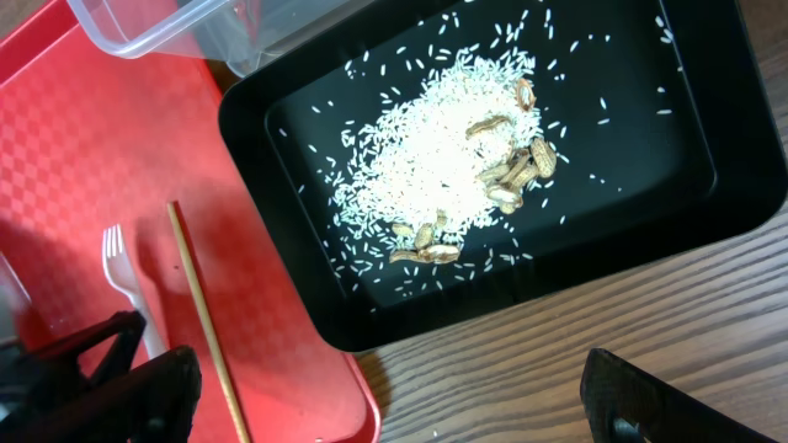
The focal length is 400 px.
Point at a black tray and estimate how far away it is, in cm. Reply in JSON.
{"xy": [687, 164], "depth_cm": 23.2}
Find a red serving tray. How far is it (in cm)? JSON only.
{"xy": [113, 149], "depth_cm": 31.3}
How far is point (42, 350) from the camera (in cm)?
26.4
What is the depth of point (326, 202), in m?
0.28
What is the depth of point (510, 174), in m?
0.25
